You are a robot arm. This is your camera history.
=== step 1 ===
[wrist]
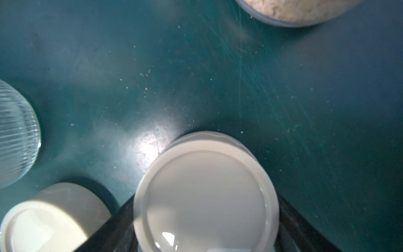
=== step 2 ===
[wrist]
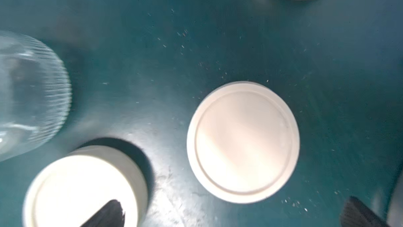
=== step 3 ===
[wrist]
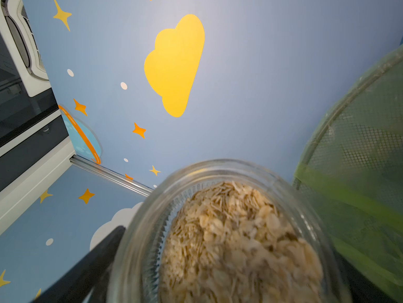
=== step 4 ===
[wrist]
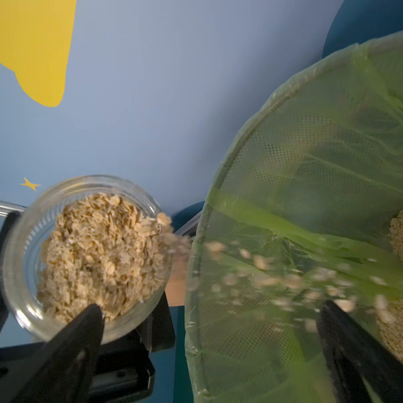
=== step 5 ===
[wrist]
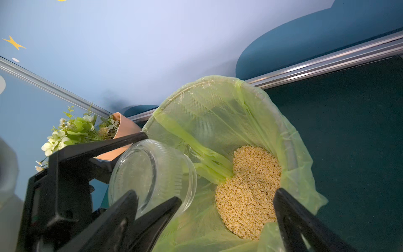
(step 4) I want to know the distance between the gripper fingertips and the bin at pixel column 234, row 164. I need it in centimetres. 16.6 centimetres
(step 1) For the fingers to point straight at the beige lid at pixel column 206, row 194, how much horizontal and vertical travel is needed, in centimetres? 0.2 centimetres to the right, then 2.3 centimetres up
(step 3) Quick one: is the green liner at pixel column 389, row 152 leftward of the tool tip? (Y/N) N
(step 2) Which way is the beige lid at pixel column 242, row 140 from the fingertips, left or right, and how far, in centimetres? 1.0 centimetres to the right
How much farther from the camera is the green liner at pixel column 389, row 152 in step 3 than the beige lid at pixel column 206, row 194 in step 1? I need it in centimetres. 12.4 centimetres
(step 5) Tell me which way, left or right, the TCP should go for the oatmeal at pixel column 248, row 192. Right
